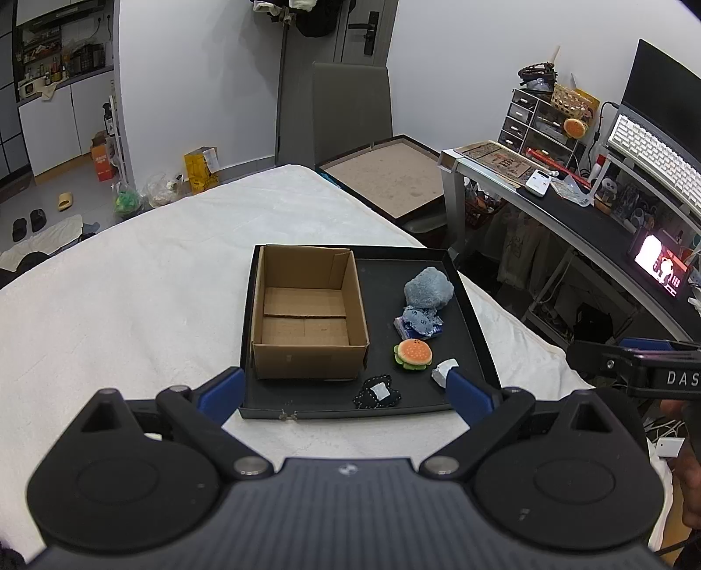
Please estimate how far the spot at pixel (x=229, y=193) lies from the spot at pixel (x=434, y=236). [cm] Answer: 59.7
The spot at pixel (x=459, y=393) is how far from the camera (cm)? Answer: 11.9
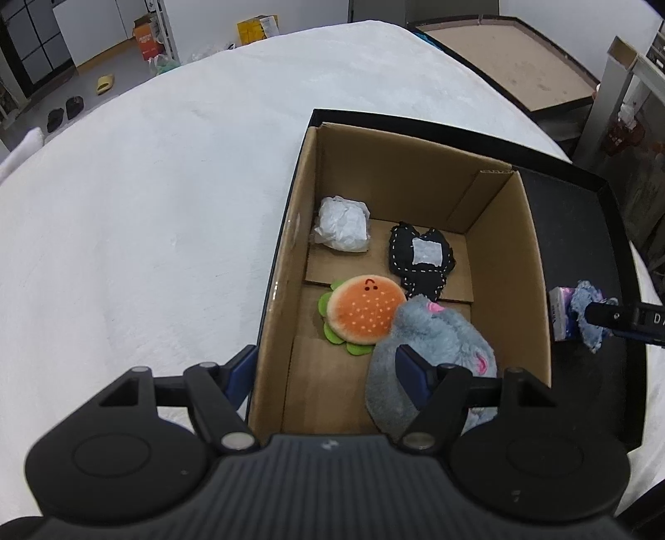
Please estimate how far the spot at pixel (x=428, y=18) lies from the spot at pixel (x=452, y=128). [cm] Answer: 48.7
The spot at pixel (x=151, y=400) is how far from the camera (cm)? Answer: 7.3
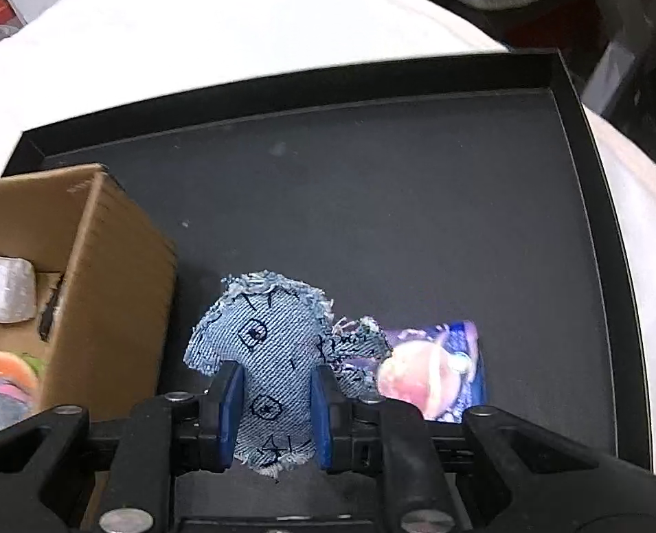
Please estimate how far the spot at pixel (x=14, y=263) lies from the spot at pixel (x=571, y=455). [cm] Answer: 31.9
The spot at pixel (x=14, y=263) is how far from the camera (cm)? Answer: 28.3
